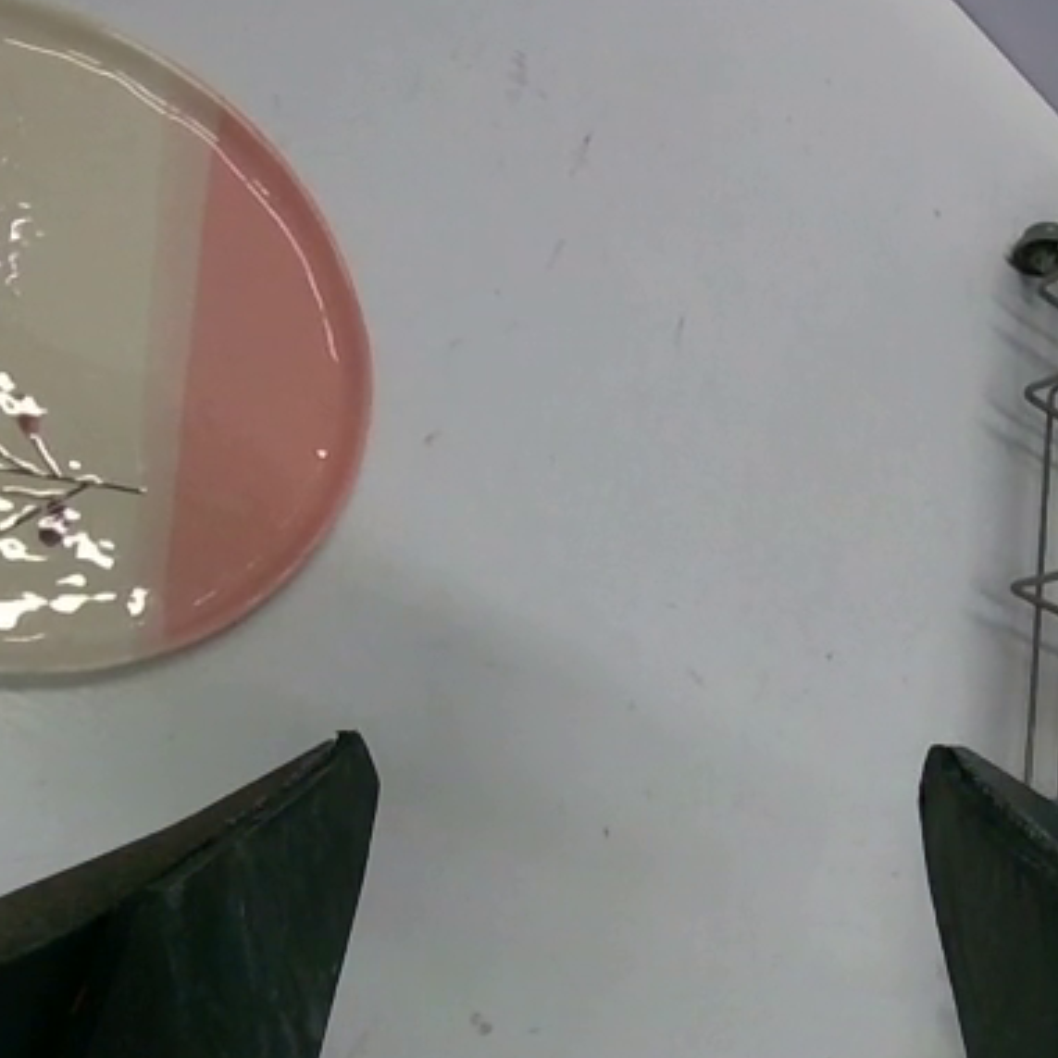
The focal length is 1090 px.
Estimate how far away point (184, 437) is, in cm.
34.7
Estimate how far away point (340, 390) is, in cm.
37.8
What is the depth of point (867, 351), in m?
0.547
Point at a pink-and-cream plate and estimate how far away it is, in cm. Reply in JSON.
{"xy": [90, 351], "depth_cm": 33.3}
